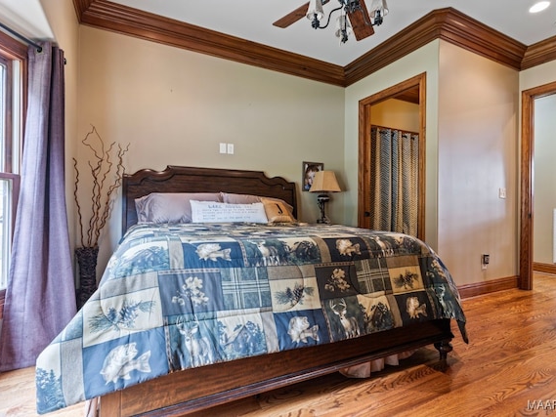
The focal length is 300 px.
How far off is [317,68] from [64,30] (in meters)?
2.69

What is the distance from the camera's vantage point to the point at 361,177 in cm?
392

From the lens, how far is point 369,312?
1.55 m

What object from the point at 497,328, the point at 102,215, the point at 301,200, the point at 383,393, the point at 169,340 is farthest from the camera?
the point at 301,200

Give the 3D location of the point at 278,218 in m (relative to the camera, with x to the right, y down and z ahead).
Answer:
(0.00, 0.09, 2.92)

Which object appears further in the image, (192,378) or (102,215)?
(102,215)

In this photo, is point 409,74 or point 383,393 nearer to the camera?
point 383,393

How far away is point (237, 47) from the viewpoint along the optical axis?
3374 mm

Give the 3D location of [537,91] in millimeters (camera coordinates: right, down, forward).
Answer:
(2928, -1322, 3410)

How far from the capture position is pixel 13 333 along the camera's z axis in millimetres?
1775

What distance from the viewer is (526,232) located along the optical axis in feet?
11.4

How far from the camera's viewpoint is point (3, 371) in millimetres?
1720

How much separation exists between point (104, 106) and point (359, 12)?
2376 millimetres

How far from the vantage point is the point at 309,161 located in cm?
388

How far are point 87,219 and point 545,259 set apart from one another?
19.6 ft

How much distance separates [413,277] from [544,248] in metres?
4.16

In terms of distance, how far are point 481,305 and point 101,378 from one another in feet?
10.5

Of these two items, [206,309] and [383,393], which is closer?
[206,309]

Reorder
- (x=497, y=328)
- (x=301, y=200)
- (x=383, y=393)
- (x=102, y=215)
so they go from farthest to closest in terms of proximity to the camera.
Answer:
(x=301, y=200) > (x=102, y=215) > (x=497, y=328) > (x=383, y=393)

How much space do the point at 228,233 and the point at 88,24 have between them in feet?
8.52

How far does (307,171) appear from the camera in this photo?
3844mm

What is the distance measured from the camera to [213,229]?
2.00m

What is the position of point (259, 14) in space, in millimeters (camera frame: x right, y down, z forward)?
(-178, -1857, 2884)
